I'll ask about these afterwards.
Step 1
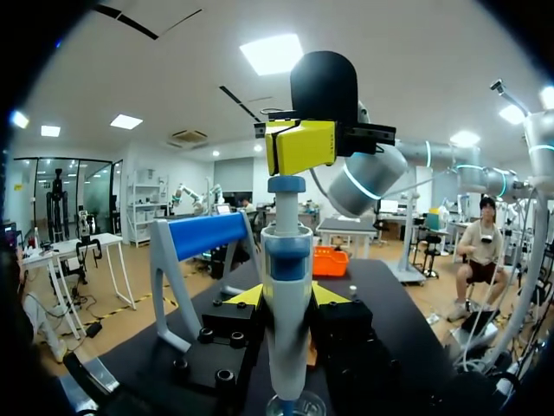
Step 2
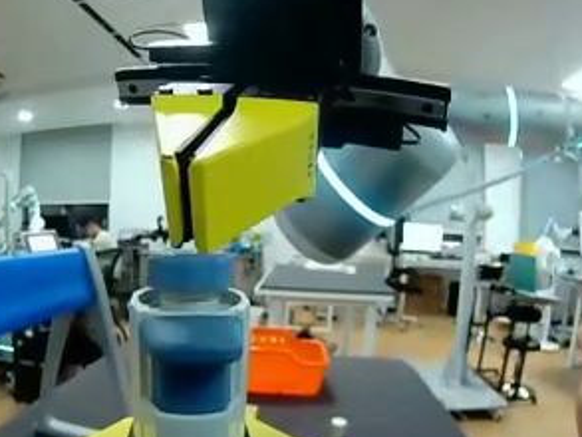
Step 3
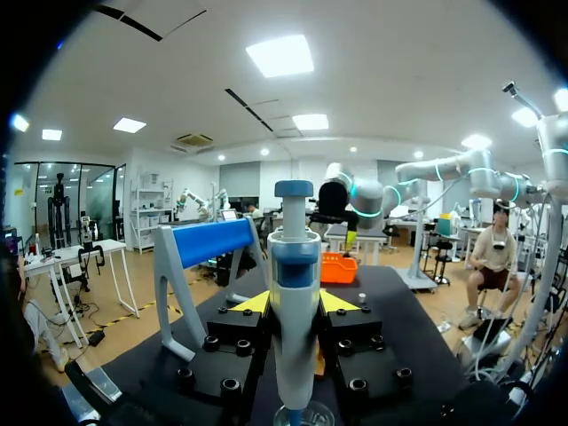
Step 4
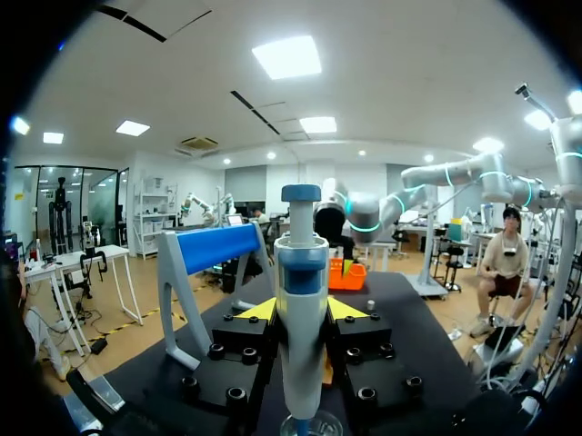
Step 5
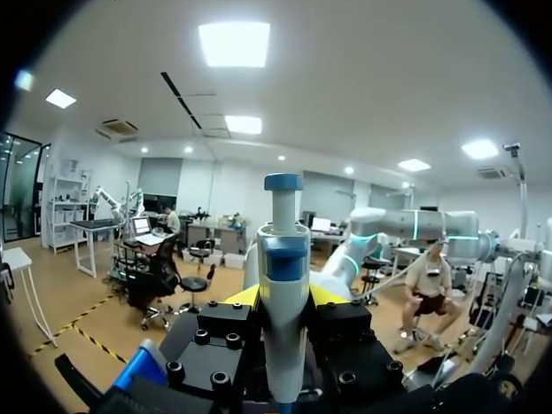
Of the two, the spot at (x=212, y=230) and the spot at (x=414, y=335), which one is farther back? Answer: the spot at (x=212, y=230)
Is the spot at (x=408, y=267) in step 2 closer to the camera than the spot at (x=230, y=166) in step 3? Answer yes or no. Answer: yes
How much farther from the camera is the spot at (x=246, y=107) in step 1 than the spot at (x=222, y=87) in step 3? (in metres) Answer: 0.79 metres
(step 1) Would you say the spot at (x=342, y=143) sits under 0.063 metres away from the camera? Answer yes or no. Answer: no
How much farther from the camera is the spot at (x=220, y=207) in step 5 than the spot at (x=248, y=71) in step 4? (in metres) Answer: 3.53 metres
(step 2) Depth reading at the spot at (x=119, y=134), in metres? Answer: 5.64 metres
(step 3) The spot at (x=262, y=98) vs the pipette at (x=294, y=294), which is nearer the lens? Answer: the pipette at (x=294, y=294)
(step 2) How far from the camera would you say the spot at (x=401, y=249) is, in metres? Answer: 5.43 metres
